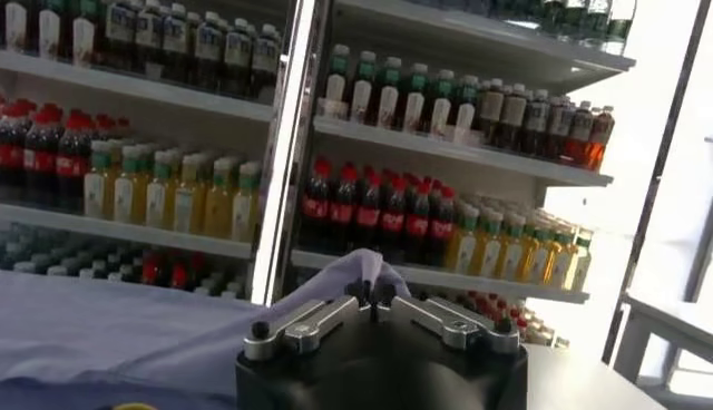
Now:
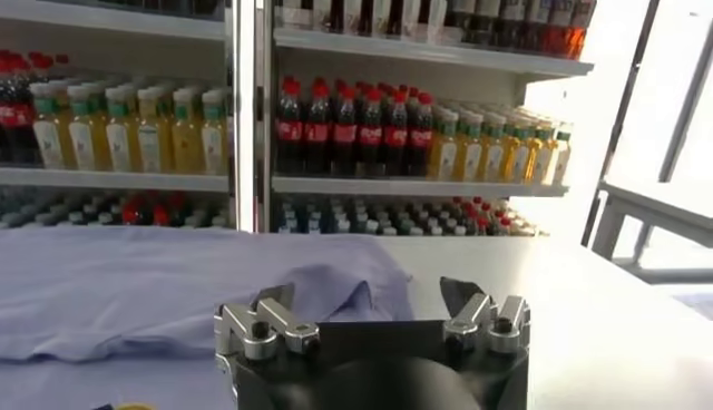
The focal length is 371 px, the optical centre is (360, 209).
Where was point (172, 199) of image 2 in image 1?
[191, 259]
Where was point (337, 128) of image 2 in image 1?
[360, 210]
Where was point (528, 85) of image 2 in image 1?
[548, 188]
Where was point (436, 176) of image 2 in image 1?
[453, 268]
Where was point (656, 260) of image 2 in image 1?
[690, 387]
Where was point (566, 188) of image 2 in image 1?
[586, 296]
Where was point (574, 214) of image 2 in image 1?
[595, 324]
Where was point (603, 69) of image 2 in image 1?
[622, 183]
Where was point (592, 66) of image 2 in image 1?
[611, 179]
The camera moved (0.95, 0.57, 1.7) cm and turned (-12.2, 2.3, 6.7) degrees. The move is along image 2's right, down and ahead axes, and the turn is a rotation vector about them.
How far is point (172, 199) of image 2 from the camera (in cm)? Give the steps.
In image 1: (191, 259)
Lens distortion: small
Corrected for the turn = (191, 259) rotated by (12.2, -2.3, -6.7) degrees = (177, 200)
Parallax in x = 177 - 172 = 5 px, too small to triangulate
Depth ~ 108.6 cm
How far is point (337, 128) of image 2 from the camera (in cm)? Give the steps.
In image 1: (360, 210)
Lens distortion: small
Corrected for the turn = (360, 210) rotated by (12.2, -2.3, -6.7) degrees = (340, 131)
Parallax in x = 340 - 337 = 3 px, too small to triangulate
Depth ~ 96.6 cm
